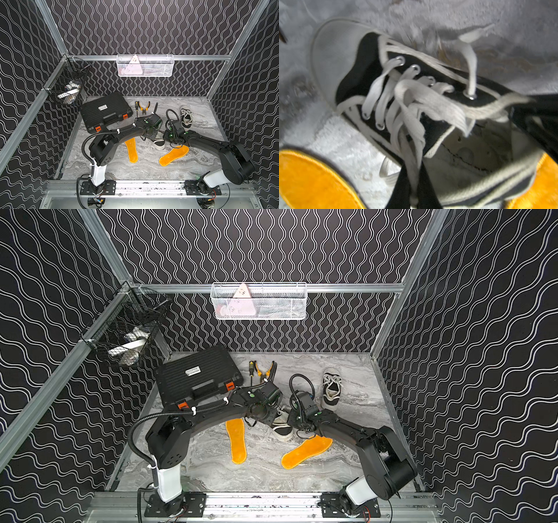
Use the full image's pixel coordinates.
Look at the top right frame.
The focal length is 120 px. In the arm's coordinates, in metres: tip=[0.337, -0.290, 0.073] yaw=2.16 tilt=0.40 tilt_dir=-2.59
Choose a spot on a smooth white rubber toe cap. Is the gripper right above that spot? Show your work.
Smooth white rubber toe cap: at (329, 60)
Going straight down, the gripper lands at: (414, 167)
Error right in the picture ≈ -0.098 m
Error up in the picture ≈ 0.091 m
Picture right, in the arm's axes = (cos(yaw), sin(yaw)) = (cos(2.16), sin(2.16)) = (-0.556, 0.831)
Picture up, in the arm's axes = (-sin(yaw), cos(yaw)) = (-0.831, -0.556)
Move = error right × picture right + error up × picture up = -0.098 × (-0.556, 0.831) + 0.091 × (-0.831, -0.556) = (-0.021, -0.132) m
Target = tip + move = (0.337, -0.290) + (-0.021, -0.132) = (0.316, -0.422) m
Length of the move = √((-0.021)² + (-0.132)²) = 0.134 m
Lined up (within 0.02 m)? 0.134 ≥ 0.02, so no
